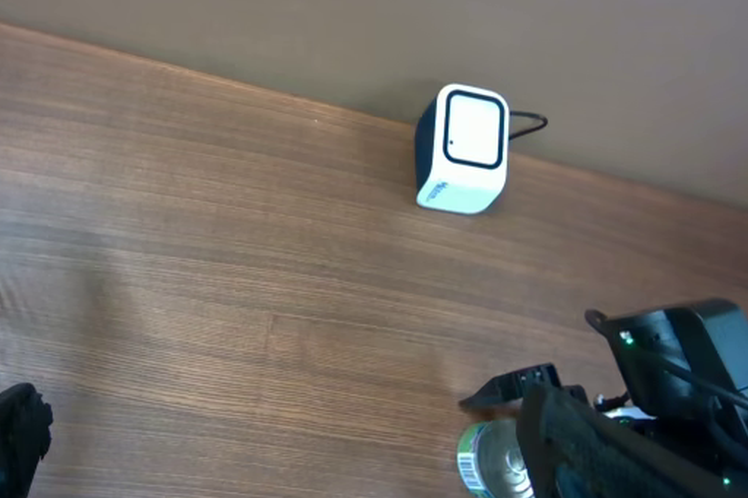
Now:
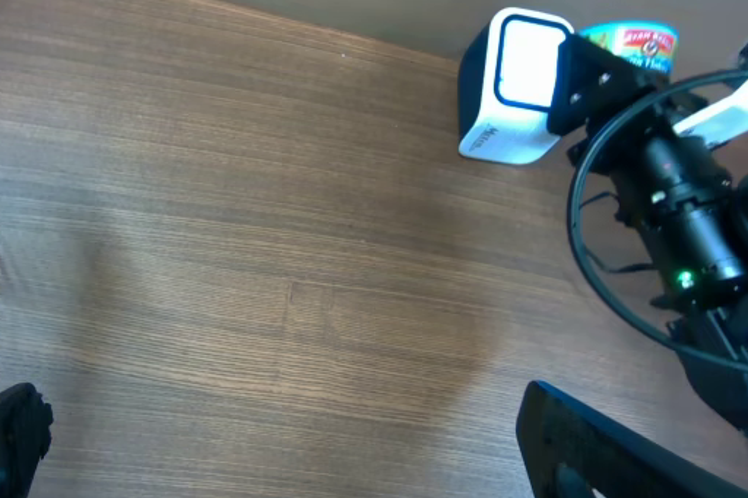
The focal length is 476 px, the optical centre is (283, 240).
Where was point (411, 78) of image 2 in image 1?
[375, 140]
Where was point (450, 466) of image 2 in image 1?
[417, 481]
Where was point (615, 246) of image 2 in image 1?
[558, 284]
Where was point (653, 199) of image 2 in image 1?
moved
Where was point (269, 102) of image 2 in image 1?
[252, 160]
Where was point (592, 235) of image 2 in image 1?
[536, 275]
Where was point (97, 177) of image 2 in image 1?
[100, 222]
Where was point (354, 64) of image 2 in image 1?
[325, 129]
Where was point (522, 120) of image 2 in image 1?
[469, 176]
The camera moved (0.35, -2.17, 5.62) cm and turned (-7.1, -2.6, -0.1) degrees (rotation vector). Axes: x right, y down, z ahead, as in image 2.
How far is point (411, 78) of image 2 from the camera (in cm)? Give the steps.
In image 1: (375, 140)
Lens distortion: small
Without the rotation = (375, 140) rotated by (7.1, 2.6, 0.1) degrees = (402, 75)
Parallax in x = 402 - 411 = -9 px, too small to triangulate
Estimated depth ~ 50.1 cm
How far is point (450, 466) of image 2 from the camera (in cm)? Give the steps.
In image 1: (417, 481)
Lens distortion: small
Without the rotation = (417, 481) rotated by (7.1, 2.6, 0.1) degrees = (433, 414)
Parallax in y = 414 - 466 = -52 px
Pixels from centre = 414 - 240 = 174 px
Depth = (focal length * move down - pixels from centre * move ahead) / parallax = (476 * (-2.17) - 174 * 5.62) / (-52) = (-1032.92 - 977.88) / (-52) = -2010.8 / (-52) = 38.7 cm
